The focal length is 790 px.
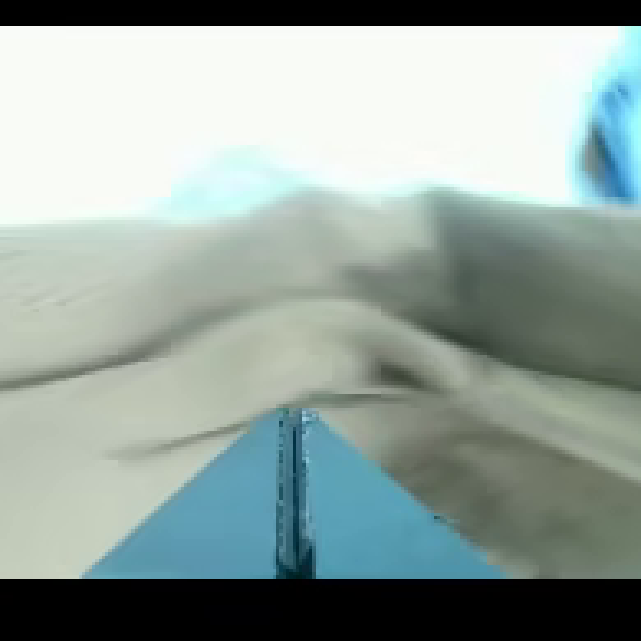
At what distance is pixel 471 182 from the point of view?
37.5cm

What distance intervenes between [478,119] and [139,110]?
6.97 inches

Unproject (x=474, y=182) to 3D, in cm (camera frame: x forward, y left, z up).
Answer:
(37.6, -7.3, 6.6)

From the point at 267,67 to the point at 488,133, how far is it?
0.135 metres

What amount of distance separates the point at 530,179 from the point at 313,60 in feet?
0.518

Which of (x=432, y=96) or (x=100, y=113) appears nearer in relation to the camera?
(x=100, y=113)

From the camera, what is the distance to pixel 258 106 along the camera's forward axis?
11.11 inches

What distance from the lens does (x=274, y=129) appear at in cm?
29.0

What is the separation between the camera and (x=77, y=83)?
0.772 ft

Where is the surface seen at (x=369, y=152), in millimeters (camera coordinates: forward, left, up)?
(325, -20, 69)

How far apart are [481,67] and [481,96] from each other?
13 millimetres

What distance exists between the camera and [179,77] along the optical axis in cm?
25.8

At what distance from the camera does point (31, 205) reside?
0.774 ft

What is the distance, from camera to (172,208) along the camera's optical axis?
0.269 meters

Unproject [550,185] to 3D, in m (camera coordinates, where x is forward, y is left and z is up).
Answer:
(0.418, -0.121, 0.071)

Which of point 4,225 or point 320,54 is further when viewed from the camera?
point 320,54

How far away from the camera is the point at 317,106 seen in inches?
11.84

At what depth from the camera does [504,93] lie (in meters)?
0.376

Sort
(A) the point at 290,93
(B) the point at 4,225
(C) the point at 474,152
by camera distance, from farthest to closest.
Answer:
(C) the point at 474,152 → (A) the point at 290,93 → (B) the point at 4,225

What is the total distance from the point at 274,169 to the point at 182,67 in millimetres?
53

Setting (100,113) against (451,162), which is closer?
(100,113)

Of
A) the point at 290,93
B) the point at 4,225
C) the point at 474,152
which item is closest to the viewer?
the point at 4,225

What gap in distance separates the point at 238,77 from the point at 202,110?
0.019m
